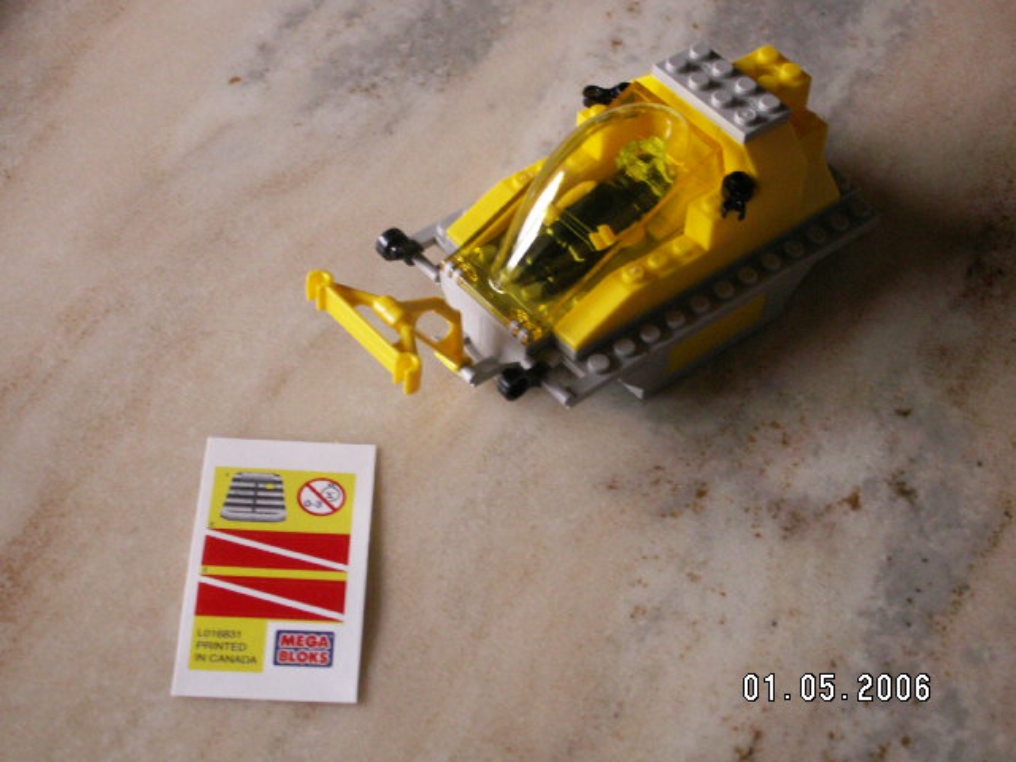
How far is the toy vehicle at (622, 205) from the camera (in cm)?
44.3
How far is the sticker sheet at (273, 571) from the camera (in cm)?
40.8
